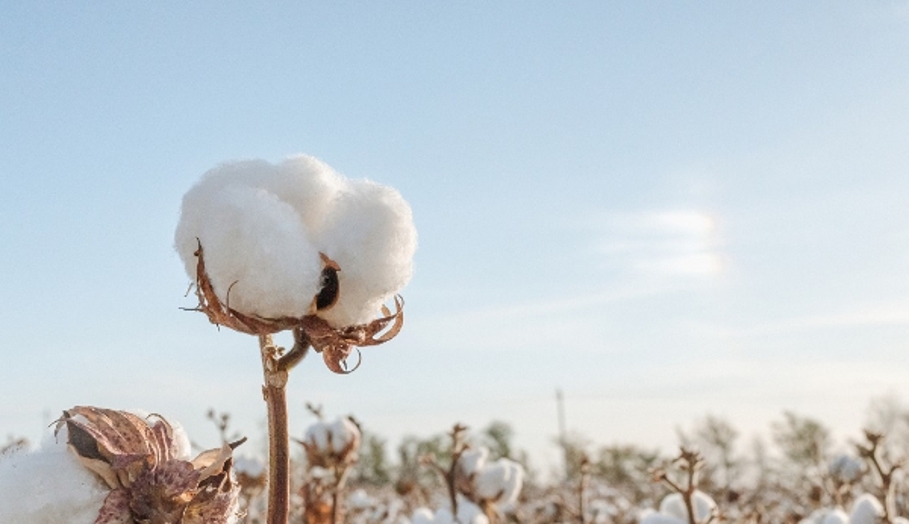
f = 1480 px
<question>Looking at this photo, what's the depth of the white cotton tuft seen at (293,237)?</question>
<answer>473 mm</answer>
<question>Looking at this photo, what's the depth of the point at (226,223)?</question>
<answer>471 mm</answer>
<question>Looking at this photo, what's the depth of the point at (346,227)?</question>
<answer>480 mm</answer>
